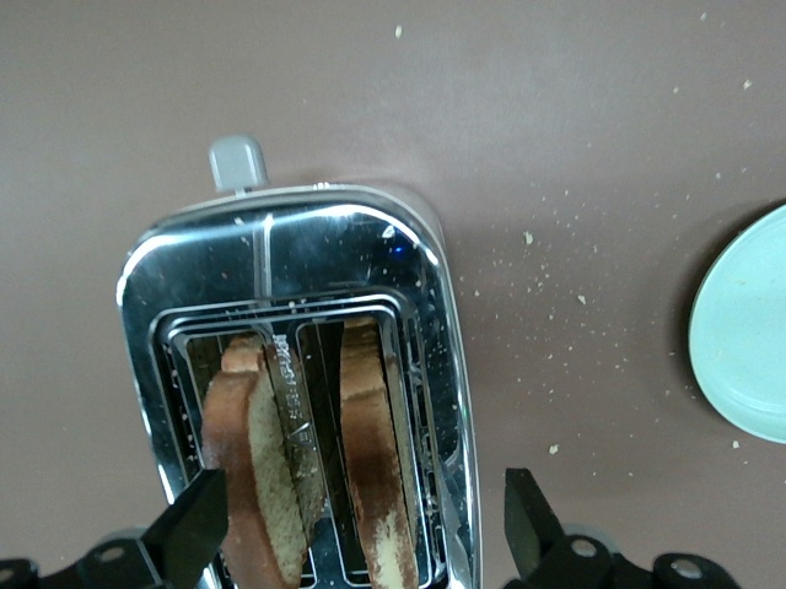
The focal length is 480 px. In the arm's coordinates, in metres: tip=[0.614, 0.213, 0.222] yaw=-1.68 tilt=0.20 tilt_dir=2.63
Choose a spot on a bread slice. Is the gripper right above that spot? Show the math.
Bread slice: at (366, 423)
Where the gripper would land: (369, 467)
Offset right in the image ≈ -0.002 m
Offset up in the image ≈ 0.013 m
Image right, in the arm's axes = (cos(yaw), sin(yaw)) = (cos(-1.68), sin(-1.68)) = (-0.109, -0.994)
Image up, in the arm's axes = (-sin(yaw), cos(yaw)) = (0.994, -0.109)
Move = offset right · image right + offset up · image up = -0.002 · (-0.109, -0.994) + 0.013 · (0.994, -0.109) = (0.013, 0.001) m
Target = tip + move = (0.614, 0.213) + (0.013, 0.001) = (0.627, 0.214) m
Length of the move = √(0.013² + 0.001²) = 0.013 m
Lined up (within 0.02 m)? 0.013 < 0.02, so yes
